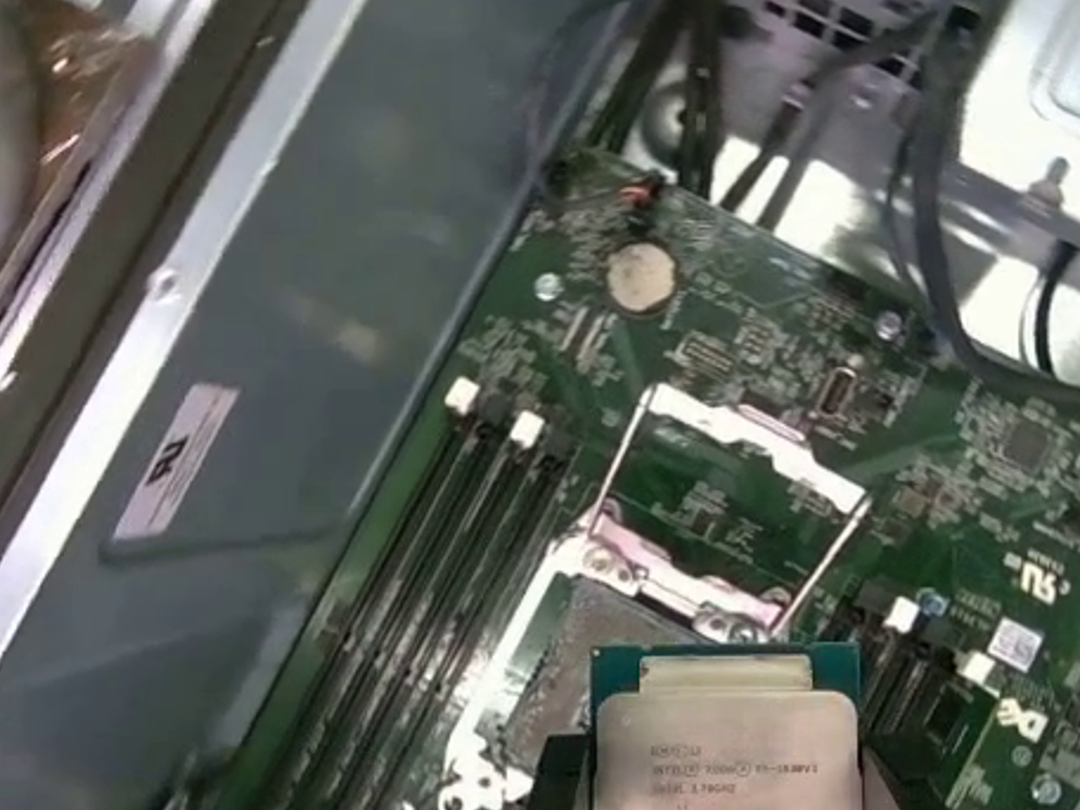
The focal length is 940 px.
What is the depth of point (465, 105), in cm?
20.4
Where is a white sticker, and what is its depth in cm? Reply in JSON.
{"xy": [185, 446], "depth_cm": 16.9}
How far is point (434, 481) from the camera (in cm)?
27.4
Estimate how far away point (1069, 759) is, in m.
0.268
